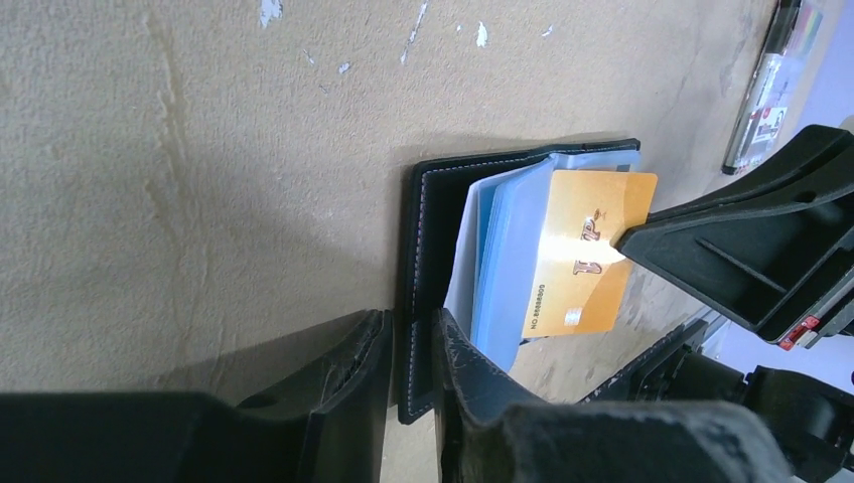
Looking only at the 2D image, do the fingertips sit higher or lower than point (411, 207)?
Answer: Lower.
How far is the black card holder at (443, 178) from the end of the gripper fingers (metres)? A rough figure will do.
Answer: Approx. 0.05 m.
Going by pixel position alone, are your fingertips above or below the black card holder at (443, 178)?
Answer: Below.
